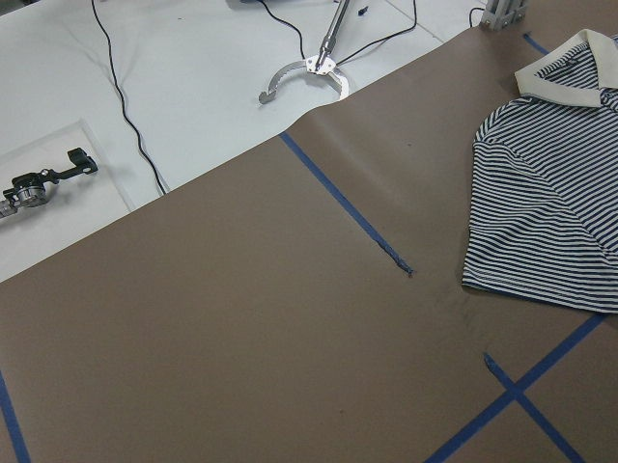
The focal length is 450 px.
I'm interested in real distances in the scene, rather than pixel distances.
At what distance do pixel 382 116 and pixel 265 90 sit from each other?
0.27 meters

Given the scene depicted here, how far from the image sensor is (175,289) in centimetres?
48.7

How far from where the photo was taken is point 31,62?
0.83 meters

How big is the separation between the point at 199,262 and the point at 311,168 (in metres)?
0.18

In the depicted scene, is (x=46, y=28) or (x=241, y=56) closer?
(x=241, y=56)

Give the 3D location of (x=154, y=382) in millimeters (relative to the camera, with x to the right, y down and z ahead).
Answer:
(-151, 145, 438)

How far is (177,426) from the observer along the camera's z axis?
41.8 cm

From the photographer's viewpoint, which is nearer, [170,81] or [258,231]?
[258,231]

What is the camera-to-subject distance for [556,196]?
530 mm

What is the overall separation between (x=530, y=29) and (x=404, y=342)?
53.8cm

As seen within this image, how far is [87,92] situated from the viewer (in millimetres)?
788

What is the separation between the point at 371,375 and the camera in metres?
0.43

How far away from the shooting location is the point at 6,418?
425 mm

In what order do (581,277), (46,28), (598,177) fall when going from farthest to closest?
(46,28)
(598,177)
(581,277)

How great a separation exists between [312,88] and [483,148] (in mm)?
334

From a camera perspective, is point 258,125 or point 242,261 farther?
point 258,125

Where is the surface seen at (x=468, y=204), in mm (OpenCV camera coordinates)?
(188, -34, 530)

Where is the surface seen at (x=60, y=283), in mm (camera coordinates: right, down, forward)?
(-274, 54, 494)

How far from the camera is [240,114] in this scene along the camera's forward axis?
2.473 ft

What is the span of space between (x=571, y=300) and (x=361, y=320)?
219mm

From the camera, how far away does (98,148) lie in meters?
0.72

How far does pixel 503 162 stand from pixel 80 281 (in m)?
0.51

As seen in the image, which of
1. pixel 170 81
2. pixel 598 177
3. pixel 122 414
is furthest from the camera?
pixel 170 81
